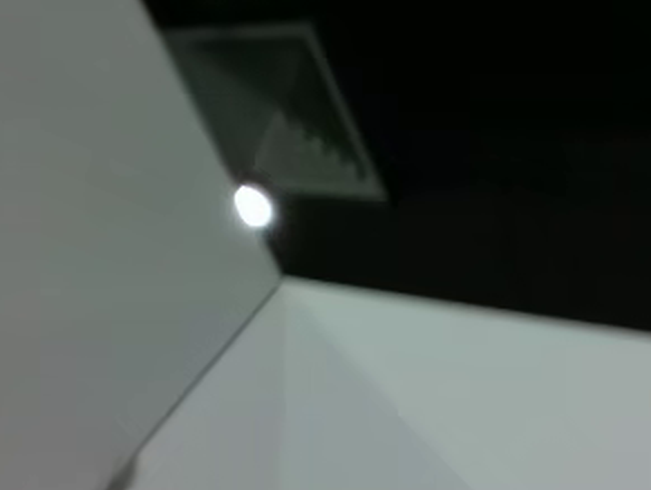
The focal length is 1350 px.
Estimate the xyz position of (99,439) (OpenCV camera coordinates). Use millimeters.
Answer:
(-152, 131, 914)

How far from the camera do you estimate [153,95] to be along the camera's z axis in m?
0.906

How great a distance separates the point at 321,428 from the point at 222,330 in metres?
0.135

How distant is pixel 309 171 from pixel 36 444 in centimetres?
263.8

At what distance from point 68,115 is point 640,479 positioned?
1.353 feet

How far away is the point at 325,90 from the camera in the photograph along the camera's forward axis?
127.23 inches

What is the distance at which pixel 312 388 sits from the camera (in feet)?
3.026

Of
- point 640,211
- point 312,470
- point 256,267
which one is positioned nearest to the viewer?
point 312,470

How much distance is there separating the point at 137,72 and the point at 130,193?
0.263 feet

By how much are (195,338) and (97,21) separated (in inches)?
9.45

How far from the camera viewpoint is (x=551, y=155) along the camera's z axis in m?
3.047

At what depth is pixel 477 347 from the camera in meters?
0.885

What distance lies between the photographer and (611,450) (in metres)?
0.769

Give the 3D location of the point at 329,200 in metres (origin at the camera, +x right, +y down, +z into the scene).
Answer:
(0.012, -0.117, 3.529)

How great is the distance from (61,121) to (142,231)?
0.101 m

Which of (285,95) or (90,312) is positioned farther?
(285,95)

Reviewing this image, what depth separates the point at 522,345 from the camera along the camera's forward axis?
0.867m

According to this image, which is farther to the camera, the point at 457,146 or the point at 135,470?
the point at 457,146

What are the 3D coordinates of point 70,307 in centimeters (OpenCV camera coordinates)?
(-16.5, 4.1, 87.9)

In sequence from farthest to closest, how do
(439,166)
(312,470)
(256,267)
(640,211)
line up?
(439,166) → (640,211) → (256,267) → (312,470)

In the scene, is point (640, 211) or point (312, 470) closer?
point (312, 470)

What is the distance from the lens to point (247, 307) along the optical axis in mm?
1003

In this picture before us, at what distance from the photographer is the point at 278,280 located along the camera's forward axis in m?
1.024
